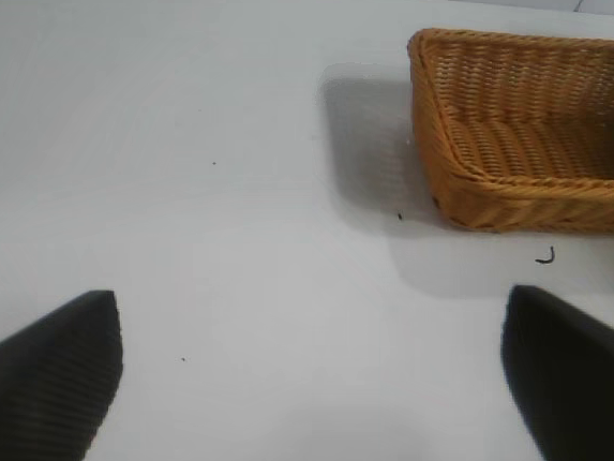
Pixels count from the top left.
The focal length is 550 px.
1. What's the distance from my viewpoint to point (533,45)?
Around 49.1 cm
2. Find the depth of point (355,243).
Around 44.7 cm
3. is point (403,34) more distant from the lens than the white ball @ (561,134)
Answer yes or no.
I don't see the white ball anywhere in the frame.
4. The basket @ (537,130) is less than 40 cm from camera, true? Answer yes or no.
No
